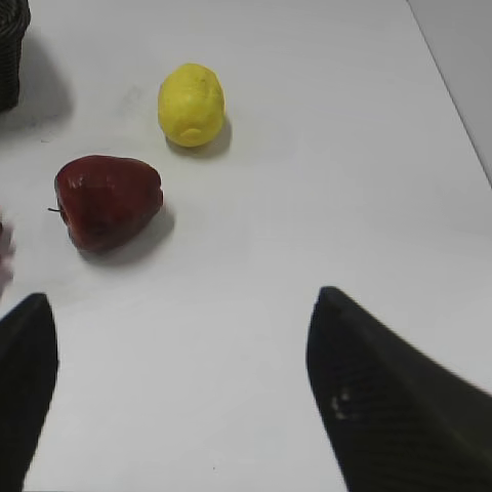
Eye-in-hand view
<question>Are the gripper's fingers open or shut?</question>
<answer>Open, holding nothing</answer>
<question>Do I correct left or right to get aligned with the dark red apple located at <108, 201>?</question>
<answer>left</answer>
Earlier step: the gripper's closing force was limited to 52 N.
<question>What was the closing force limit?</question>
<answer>The closing force limit was 52 N.</answer>
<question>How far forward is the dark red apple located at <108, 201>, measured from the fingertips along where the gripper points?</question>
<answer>23.4 cm</answer>
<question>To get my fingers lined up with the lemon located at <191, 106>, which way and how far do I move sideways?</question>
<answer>right 1.1 cm</answer>
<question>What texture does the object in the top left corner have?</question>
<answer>It has a ridged, woven-looking surface.</answer>
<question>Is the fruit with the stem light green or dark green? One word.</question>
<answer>Red</answer>
